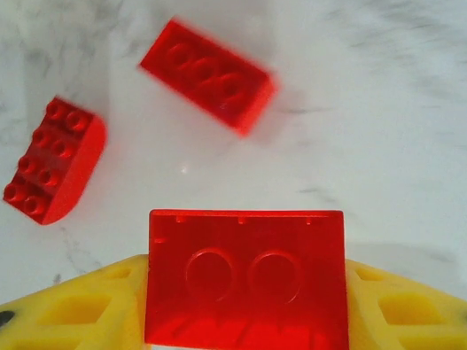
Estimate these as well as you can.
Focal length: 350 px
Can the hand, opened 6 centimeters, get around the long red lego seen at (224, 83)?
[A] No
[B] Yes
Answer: B
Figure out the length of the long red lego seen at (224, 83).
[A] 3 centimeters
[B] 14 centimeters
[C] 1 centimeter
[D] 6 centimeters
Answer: D
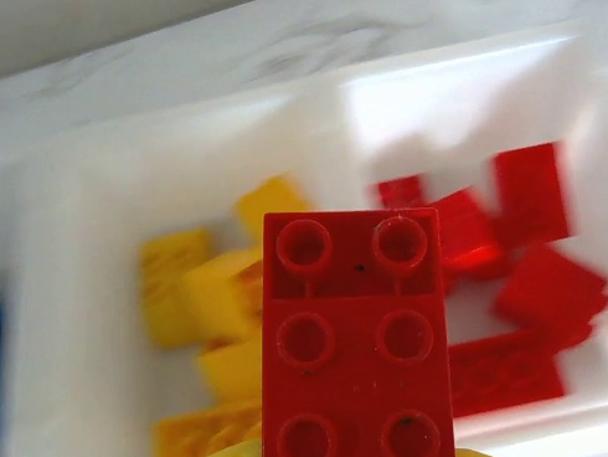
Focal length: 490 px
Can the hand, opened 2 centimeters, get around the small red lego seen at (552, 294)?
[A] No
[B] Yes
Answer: A
